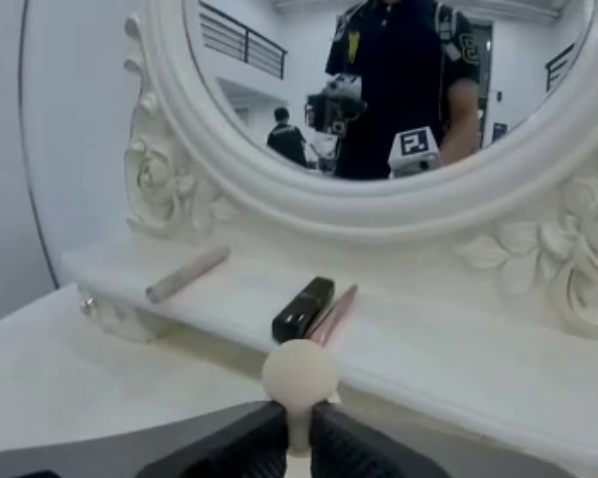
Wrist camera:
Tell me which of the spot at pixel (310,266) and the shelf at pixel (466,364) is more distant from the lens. the spot at pixel (310,266)
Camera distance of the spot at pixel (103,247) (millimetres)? approximately 328 millimetres
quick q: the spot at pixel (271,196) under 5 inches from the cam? no
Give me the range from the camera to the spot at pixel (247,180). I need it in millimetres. approximately 260 millimetres
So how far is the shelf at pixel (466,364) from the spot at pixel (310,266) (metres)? approximately 0.17 metres
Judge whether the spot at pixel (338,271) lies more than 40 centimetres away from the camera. no
